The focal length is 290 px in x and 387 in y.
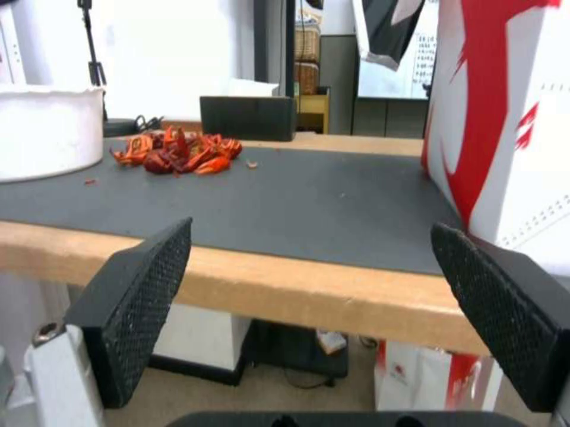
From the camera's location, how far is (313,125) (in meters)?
2.535

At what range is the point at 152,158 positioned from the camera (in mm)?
416

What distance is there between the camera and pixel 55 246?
0.797ft

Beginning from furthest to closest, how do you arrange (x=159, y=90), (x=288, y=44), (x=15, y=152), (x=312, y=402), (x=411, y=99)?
(x=411, y=99), (x=288, y=44), (x=312, y=402), (x=159, y=90), (x=15, y=152)

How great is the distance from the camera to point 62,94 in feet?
1.275

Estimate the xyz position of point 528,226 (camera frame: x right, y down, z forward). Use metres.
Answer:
(0.171, 0.005, 0.203)

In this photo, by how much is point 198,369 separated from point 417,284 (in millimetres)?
1148

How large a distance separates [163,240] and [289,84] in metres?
1.413

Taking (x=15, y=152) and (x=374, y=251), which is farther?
(x=15, y=152)

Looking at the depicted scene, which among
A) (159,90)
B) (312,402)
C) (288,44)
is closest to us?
(159,90)

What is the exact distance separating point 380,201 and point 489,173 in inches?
5.06

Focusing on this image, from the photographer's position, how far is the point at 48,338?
0.207ft

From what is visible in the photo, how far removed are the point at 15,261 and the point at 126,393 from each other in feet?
0.849

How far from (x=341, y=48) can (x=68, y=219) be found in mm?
2717

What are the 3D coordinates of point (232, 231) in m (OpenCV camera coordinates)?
(-0.050, 0.010, 0.270)

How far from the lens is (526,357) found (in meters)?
0.074

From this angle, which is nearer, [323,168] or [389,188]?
[389,188]

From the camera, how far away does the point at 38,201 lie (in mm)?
328

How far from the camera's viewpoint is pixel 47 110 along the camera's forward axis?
379 mm

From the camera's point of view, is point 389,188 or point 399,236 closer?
point 399,236

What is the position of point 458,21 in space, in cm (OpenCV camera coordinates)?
(16.9, -14.5, 28.1)

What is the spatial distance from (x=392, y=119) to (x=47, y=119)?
103.87 inches

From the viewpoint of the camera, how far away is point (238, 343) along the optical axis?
3.862 ft
